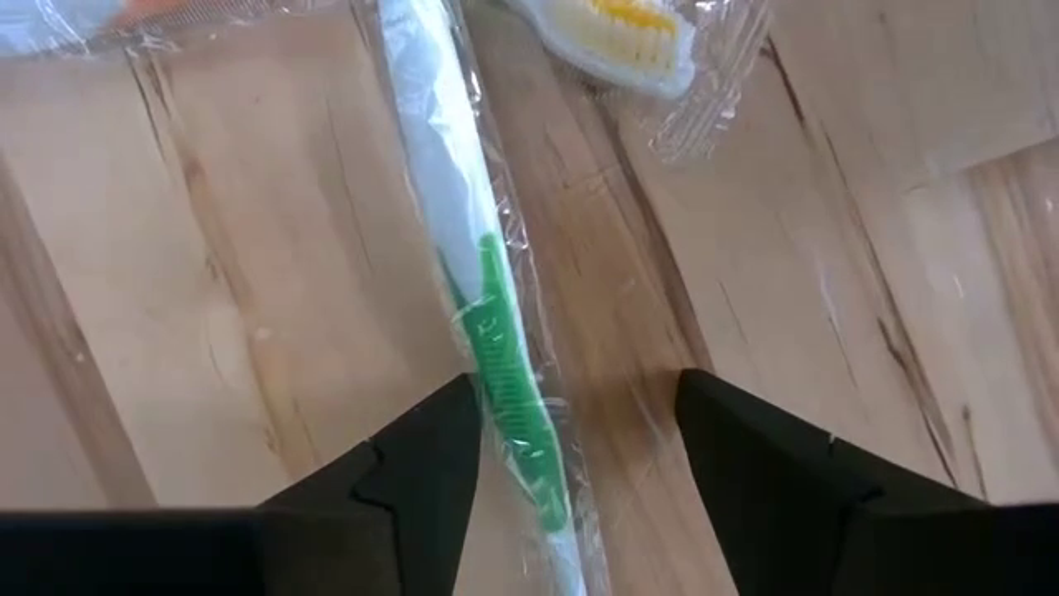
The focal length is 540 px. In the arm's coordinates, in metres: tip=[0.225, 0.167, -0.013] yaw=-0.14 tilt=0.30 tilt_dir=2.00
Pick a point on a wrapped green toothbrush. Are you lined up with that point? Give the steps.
Wrapped green toothbrush: pixel (497, 348)
Going straight down, the gripper lands at: (591, 390)
Error right in the image ≈ -0.017 m
Error up in the image ≈ 0.011 m
Image right, in the arm's axes = (cos(yaw), sin(yaw)) = (cos(-0.14), sin(-0.14)) = (0.990, -0.140)
Image up, in the arm's axes = (-sin(yaw), cos(yaw)) = (0.140, 0.990)
Move = error right * image right + error up * image up = -0.017 * (0.990, -0.140) + 0.011 * (0.140, 0.990) = (-0.015, 0.013) m
Goal = tip + move = (0.225, 0.167) + (-0.015, 0.013) = (0.210, 0.180) m
Distance to move = sqrt((-0.015)^2 + 0.013^2) = 0.01985 m
Lined up (within 0.02 m)? 0.01985 < 0.02, so yes
